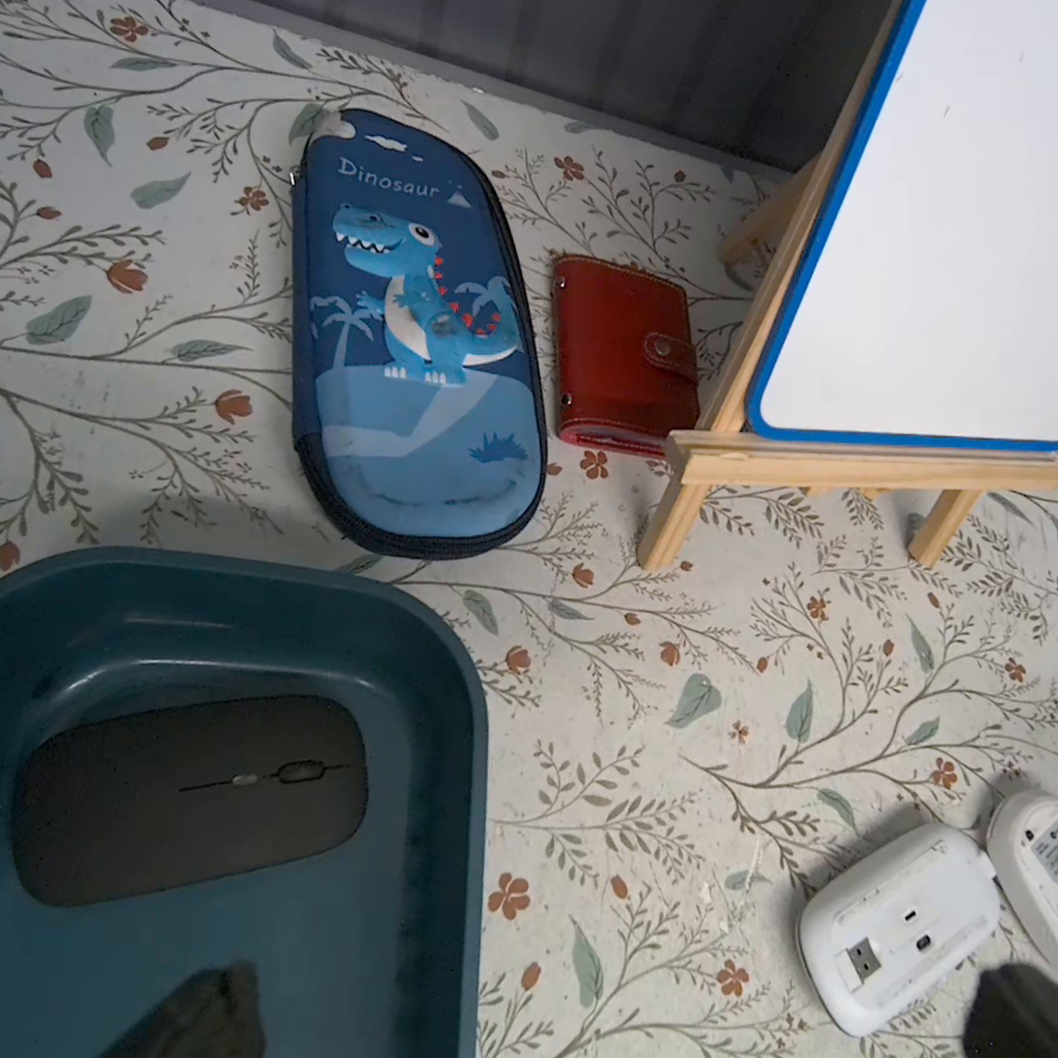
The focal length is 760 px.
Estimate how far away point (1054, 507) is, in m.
0.52
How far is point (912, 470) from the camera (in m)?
0.35
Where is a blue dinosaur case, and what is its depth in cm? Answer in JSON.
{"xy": [414, 369], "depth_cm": 33.6}
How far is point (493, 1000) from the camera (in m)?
0.29
